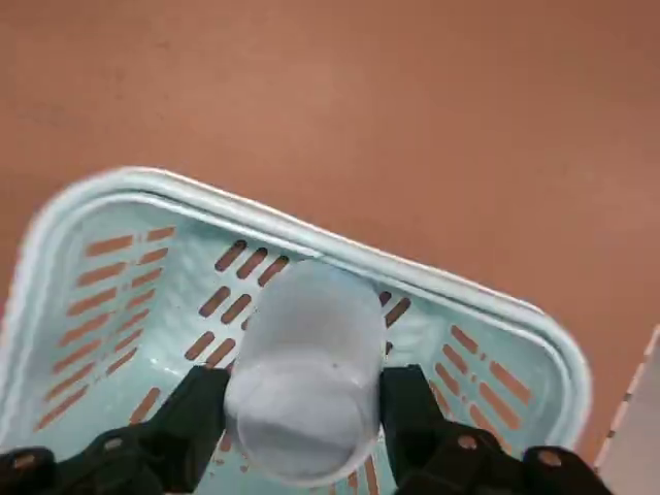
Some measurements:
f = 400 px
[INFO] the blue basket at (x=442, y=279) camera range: 18.5 centimeters
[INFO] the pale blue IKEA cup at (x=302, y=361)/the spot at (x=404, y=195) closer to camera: The pale blue IKEA cup at (x=302, y=361)
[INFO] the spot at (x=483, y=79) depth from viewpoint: 31.8 centimeters
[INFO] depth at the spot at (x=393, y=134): 32.1 centimeters
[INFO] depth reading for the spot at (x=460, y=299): 18.5 centimeters
